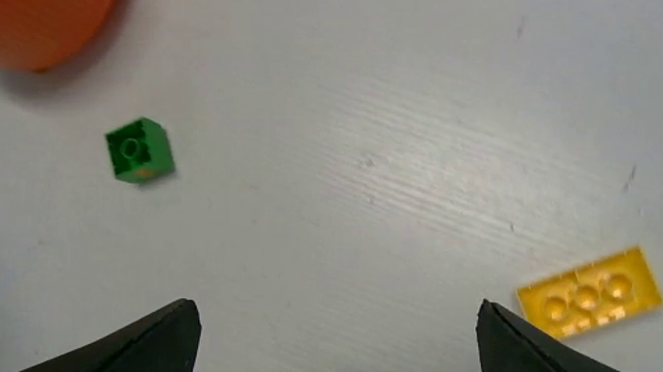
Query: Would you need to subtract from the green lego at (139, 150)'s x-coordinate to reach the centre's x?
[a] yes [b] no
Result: b
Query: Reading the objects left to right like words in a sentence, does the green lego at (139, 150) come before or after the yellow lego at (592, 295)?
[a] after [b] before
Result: b
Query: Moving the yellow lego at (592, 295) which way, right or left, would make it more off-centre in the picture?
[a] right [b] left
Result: a
